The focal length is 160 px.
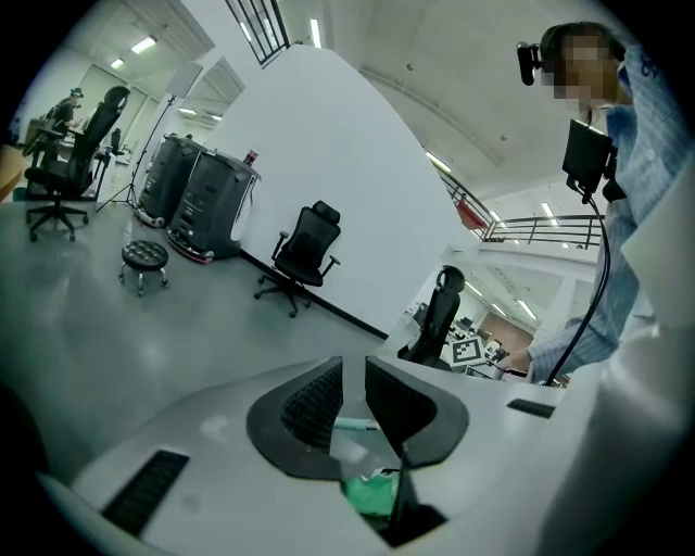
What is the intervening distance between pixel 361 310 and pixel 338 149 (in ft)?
7.147

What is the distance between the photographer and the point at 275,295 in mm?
1777

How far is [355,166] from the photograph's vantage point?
72.33 inches

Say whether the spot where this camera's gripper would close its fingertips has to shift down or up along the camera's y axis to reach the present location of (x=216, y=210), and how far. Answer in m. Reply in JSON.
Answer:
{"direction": "up", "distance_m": 0.708}

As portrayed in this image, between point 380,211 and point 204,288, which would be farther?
point 380,211

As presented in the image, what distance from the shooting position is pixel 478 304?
249.96 inches

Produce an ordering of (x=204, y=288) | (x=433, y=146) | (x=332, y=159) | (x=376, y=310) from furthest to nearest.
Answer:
(x=433, y=146), (x=376, y=310), (x=332, y=159), (x=204, y=288)

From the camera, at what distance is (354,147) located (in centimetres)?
176.4

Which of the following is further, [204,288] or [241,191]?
[241,191]

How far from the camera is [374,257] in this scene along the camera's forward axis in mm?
2150

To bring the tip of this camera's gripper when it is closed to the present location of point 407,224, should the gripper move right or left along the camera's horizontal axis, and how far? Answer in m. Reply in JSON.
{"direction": "right", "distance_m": 0.750}

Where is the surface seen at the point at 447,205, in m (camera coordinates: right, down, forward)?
(1.385, -1.032, 2.037)

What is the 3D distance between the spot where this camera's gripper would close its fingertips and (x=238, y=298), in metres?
1.616

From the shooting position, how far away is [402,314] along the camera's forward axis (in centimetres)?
236.4

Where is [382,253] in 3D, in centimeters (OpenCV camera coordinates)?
(42.3, -32.3, 214.2)

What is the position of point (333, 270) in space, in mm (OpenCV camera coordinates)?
(-226, -91, 2150)

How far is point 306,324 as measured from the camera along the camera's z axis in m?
1.654

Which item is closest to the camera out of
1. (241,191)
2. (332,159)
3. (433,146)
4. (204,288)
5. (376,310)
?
(204,288)

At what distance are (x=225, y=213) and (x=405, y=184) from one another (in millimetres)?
2169

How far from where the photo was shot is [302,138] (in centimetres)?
167.1

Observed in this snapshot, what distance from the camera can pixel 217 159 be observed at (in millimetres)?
1073

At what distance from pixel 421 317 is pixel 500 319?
502.1 cm

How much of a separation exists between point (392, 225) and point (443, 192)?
0.926 m

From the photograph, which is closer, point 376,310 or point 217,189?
point 217,189

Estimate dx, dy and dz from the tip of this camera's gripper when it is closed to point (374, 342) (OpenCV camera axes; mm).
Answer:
(306, 832, 2023)

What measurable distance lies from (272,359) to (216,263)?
52.68 inches

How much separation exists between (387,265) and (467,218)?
11.007 feet
